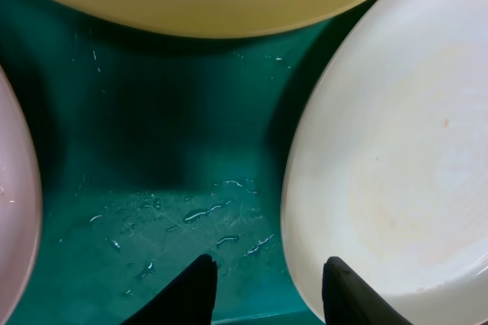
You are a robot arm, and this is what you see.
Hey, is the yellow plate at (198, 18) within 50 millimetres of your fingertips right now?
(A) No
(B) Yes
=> A
